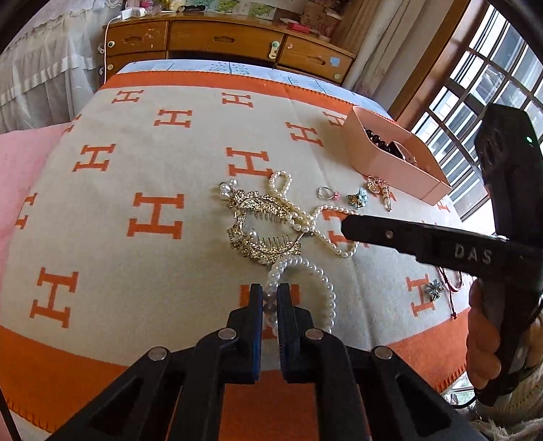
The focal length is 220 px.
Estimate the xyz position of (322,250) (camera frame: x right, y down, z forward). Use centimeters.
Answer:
(4.5, 2.6, 19.2)

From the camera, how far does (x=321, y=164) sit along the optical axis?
0.263 meters

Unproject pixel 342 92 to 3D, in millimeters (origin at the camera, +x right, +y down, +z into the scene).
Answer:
(181, -327, 482)

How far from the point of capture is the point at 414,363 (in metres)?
0.150

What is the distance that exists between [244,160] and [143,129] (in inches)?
5.21

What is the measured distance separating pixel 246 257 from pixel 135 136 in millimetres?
190

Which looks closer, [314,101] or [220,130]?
[220,130]

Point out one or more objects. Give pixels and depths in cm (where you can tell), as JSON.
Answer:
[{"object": "wooden dresser", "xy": [226, 42]}, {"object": "large-bead pearl bracelet", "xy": [316, 269]}, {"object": "small flower charm", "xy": [433, 288], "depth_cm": 19.9}]

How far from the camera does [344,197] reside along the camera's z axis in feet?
0.791

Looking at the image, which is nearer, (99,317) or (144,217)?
(99,317)

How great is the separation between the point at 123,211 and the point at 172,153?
0.269ft

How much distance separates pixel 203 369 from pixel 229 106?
316 mm

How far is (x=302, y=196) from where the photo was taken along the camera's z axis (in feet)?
0.728

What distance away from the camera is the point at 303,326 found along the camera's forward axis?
0.272 feet

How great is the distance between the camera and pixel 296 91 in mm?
384

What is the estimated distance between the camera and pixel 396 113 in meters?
0.793

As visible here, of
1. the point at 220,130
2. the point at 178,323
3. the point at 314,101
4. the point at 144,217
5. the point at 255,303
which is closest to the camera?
the point at 255,303

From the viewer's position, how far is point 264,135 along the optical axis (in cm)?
26.4
